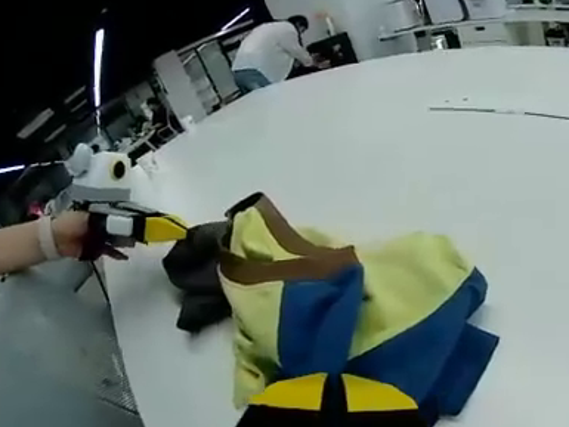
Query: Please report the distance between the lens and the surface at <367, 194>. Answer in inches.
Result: 13.2 in
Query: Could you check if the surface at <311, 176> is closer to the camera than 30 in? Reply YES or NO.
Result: YES
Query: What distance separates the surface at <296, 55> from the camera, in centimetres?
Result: 215.4 cm
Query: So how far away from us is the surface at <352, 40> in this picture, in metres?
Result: 2.426 m
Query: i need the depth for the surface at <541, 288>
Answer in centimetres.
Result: 14.9 cm
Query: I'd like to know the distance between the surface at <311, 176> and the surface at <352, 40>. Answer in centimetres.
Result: 254.3 cm
